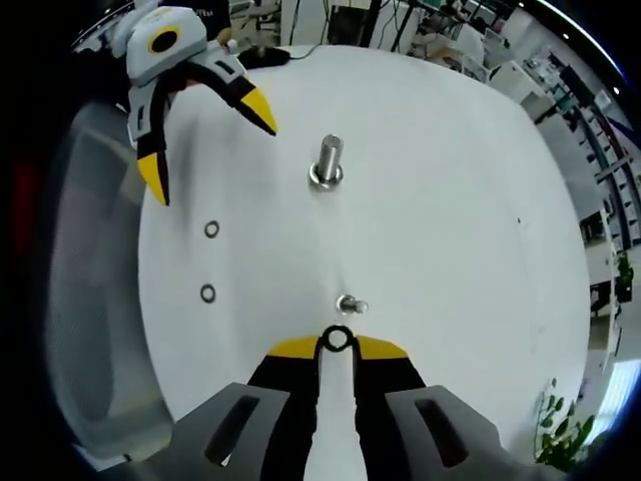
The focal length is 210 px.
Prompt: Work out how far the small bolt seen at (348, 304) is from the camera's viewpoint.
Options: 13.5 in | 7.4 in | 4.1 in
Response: 7.4 in

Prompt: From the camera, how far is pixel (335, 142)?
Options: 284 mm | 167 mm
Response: 167 mm

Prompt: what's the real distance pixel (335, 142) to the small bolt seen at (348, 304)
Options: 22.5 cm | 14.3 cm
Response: 14.3 cm

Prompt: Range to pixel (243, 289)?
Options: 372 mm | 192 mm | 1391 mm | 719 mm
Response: 192 mm

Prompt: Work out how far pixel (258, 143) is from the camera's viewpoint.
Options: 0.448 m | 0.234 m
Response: 0.234 m

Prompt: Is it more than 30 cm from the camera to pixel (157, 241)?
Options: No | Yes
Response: No

